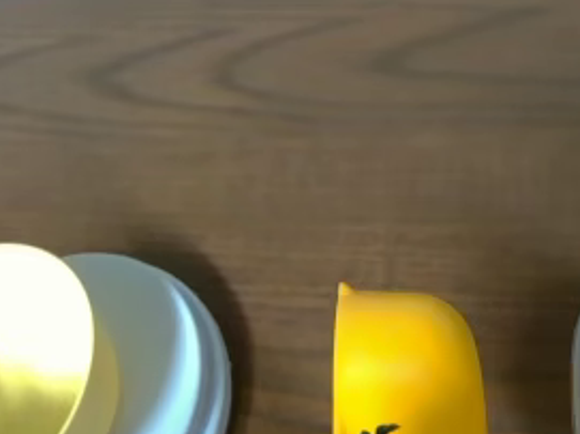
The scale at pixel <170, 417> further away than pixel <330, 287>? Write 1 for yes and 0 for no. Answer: 0
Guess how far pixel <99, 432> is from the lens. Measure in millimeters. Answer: roughly 276 millimeters
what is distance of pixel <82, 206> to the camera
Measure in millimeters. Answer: roughly 425 millimeters
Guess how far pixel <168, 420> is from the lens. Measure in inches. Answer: roughly 11.5 inches
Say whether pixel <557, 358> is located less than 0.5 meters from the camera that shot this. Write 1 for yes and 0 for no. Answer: 1
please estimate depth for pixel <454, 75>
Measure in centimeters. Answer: roughly 41.1 centimeters
